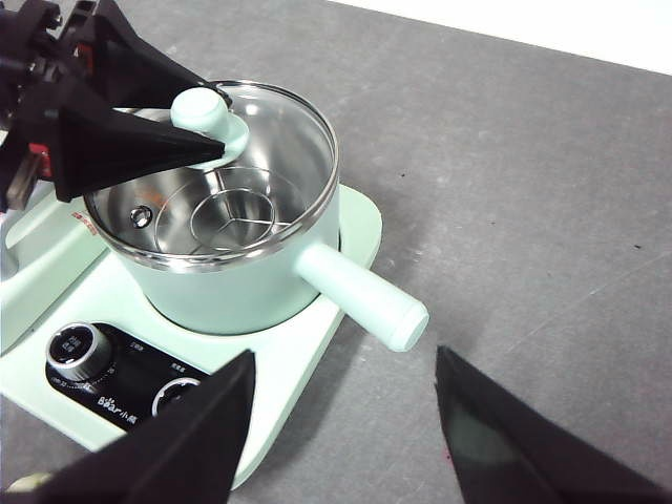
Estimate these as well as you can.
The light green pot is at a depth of 32.6 centimetres.
